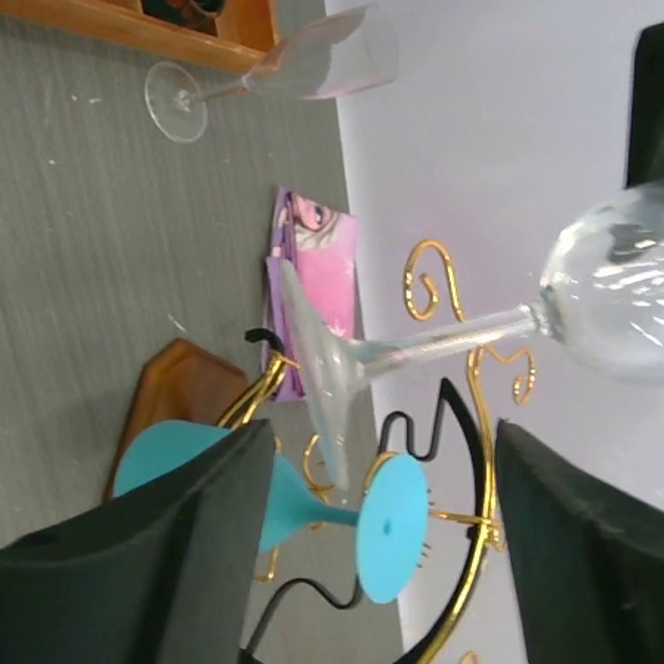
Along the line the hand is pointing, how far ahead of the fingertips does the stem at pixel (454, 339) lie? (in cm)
4.1 cm
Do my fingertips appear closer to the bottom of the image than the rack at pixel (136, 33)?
yes
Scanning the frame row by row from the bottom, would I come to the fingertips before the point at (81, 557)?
no
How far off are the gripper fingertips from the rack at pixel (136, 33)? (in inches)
17.4 in
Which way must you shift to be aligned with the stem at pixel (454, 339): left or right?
right
